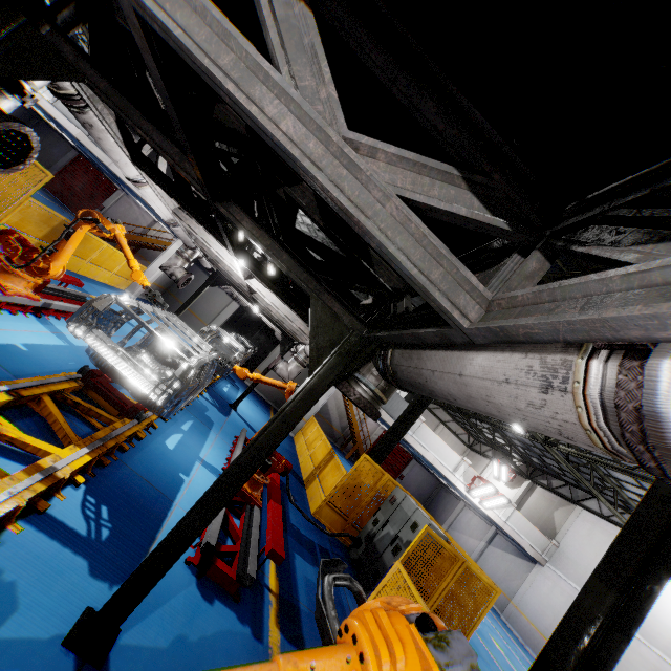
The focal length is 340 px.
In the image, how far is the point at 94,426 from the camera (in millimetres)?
5258

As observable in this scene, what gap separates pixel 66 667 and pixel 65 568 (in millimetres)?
831

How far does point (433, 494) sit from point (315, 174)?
34.9 metres

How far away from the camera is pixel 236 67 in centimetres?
136

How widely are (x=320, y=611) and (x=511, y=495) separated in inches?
1160

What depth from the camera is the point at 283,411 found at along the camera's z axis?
3035mm

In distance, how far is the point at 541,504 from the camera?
22750mm

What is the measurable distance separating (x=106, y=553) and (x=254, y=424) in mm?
9925

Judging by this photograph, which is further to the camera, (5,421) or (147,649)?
(5,421)

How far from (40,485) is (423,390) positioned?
3.85m

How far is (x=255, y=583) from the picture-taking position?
5.00 meters

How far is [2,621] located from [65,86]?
16.3ft

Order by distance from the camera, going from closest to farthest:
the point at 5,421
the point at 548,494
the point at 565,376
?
the point at 565,376 → the point at 5,421 → the point at 548,494

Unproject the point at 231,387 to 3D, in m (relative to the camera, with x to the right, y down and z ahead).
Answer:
(-4.98, 2.48, 16.03)

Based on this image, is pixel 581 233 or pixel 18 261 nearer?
pixel 581 233

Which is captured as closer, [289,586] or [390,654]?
[390,654]

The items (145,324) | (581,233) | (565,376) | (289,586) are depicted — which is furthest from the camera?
(289,586)

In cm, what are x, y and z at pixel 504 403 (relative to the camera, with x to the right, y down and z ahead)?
(71, 28, 141)

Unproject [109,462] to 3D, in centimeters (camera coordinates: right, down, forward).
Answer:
(-315, 178, 468)

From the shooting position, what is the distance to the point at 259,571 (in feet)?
17.5

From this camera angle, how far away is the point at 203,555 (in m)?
4.28

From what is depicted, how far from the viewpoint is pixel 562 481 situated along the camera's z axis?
22609 mm

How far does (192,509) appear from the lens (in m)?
2.92
